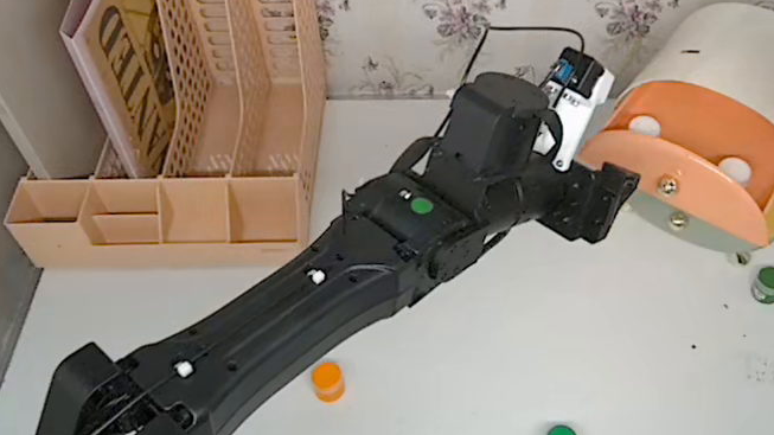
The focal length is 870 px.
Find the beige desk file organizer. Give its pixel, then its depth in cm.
(210, 78), 121.7 cm
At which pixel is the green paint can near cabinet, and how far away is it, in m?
(766, 289), 1.001 m
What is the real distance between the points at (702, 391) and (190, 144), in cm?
70.6
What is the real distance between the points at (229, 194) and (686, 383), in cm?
56.2
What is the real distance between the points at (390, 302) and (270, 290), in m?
0.08
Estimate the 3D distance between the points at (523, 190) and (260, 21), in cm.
62.1
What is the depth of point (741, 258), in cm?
104.7
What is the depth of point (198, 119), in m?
1.17
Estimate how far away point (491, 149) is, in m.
0.60
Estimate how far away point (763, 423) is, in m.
0.93
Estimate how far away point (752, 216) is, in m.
0.84
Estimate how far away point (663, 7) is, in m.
1.17
